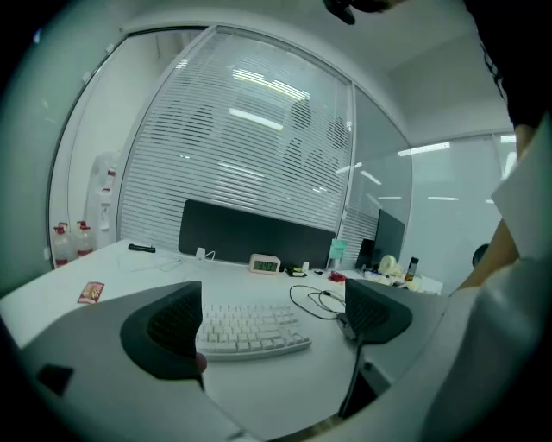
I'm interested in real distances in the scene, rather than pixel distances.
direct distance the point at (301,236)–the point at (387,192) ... 1069 mm.
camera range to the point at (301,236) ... 683 mm.
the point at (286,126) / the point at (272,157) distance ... 227 mm.
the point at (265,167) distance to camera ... 649 mm.
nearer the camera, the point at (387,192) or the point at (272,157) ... The point at (272,157).
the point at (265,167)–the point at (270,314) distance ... 626 mm.
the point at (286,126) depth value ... 664 mm.
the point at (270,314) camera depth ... 290 mm.
